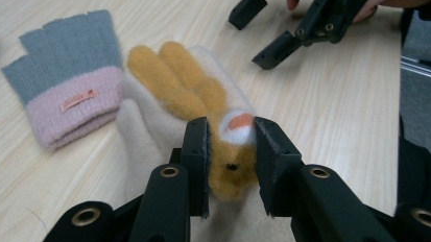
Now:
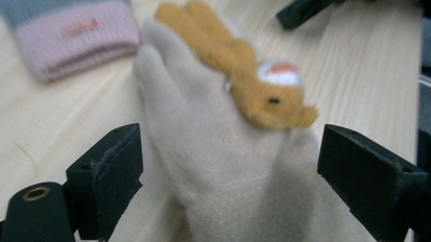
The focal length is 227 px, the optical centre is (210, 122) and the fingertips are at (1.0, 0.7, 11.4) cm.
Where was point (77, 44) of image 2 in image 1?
[76, 115]
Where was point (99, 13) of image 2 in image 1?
[95, 82]
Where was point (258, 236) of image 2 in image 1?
out of view
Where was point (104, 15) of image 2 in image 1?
[100, 84]
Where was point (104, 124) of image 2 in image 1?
[104, 184]
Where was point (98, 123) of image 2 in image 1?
[98, 184]
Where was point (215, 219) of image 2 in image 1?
out of view
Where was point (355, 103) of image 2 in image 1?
[335, 140]
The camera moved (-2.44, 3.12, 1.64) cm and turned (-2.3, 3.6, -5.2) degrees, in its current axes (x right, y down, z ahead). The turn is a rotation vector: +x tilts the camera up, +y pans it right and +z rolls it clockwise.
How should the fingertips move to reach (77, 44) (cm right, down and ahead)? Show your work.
Same point in image 1: (76, 115)
Lens distortion: small
Without the rotation = (76, 115) rotated by (2.3, -3.6, 5.2) degrees = (57, 92)
Parallax in y = 92 - 44 = 48 px
Pixels from centre = 92 - 122 = -30 px
Depth = (focal length * move down - pixels from centre * move ahead) / parallax = (227 * 3.12 - (-30) * 1.64) / 48 = (708.24 - (-49.2)) / 48 = 757.44 / 48 = 15.8 cm
Right of the camera: about -9.4 cm
Down from the camera: about -5.5 cm
From the fingertips = (right, down, depth) - fingertips = (-9.4, -5.5, 15.8) - (1.0, 0.7, 11.4) = (-10.4, -6.2, 4.4) cm
Between the fingers? no
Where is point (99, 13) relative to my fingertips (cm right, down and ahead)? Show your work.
Same point in image 1: (95, 82)
Lens distortion: small
Without the rotation = (95, 82) rotated by (2.3, -3.6, 5.2) degrees = (80, 60)
Parallax in y = 60 - 13 = 47 px
Pixels from centre = 60 - 122 = -62 px
Depth = (focal length * move down - pixels from centre * move ahead) / parallax = (227 * 3.12 - (-62) * 1.64) / 47 = (708.24 - (-101.68)) / 47 = 809.92 / 47 = 17.2 cm
Right of the camera: about -8.5 cm
Down from the camera: about -8.4 cm
From the fingertips = (right, down, depth) - fingertips = (-8.5, -8.4, 17.2) - (1.0, 0.7, 11.4) = (-9.5, -9.1, 5.8) cm
Between the fingers? no
